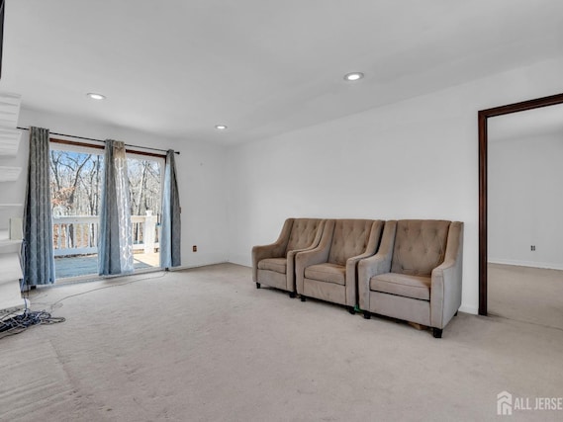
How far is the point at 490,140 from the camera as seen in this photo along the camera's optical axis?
5685mm

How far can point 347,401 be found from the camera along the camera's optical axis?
166 cm

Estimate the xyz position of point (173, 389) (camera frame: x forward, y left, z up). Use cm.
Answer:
(180, 64, -107)

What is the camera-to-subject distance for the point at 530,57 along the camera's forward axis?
2.57 meters

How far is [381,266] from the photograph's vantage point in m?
3.11

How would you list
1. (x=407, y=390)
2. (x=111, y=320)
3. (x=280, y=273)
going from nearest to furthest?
(x=407, y=390) → (x=111, y=320) → (x=280, y=273)

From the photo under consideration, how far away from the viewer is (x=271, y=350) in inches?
89.6

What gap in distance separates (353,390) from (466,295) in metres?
2.00

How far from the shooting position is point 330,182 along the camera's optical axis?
14.1ft

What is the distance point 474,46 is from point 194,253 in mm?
5033

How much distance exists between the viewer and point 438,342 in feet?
7.85

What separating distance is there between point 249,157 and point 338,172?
206cm

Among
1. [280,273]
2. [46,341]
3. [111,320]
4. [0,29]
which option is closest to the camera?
[0,29]

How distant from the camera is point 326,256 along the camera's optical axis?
3.84 metres

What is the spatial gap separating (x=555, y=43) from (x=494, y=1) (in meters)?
0.95

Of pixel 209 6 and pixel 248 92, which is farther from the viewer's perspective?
pixel 248 92

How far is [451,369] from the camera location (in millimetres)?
1982

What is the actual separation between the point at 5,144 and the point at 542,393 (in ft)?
16.5

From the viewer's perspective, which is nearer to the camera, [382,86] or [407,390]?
[407,390]

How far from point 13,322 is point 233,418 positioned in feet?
8.50

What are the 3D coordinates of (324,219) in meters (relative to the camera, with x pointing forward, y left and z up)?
(4.16, -0.60, -0.12)

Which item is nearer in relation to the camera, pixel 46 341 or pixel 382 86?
pixel 46 341

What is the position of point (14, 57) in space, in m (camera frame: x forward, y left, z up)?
(2.57, 2.27, 1.31)
